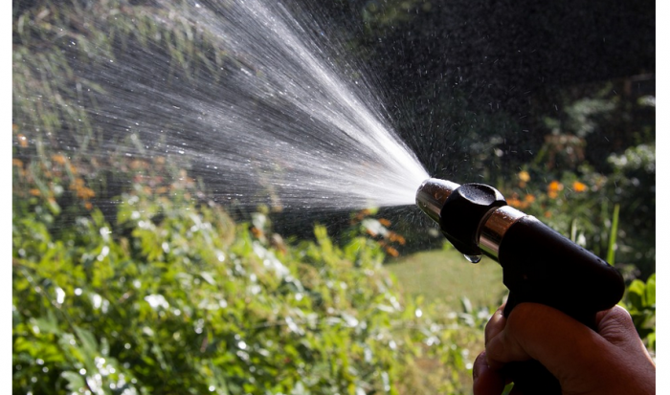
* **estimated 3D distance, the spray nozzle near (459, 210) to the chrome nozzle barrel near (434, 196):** 1.4 inches
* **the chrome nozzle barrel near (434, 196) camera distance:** 22.6 inches
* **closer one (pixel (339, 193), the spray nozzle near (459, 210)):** the spray nozzle near (459, 210)
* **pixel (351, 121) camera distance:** 32.0 inches
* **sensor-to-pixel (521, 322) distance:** 20.3 inches
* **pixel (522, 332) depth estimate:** 20.3 inches
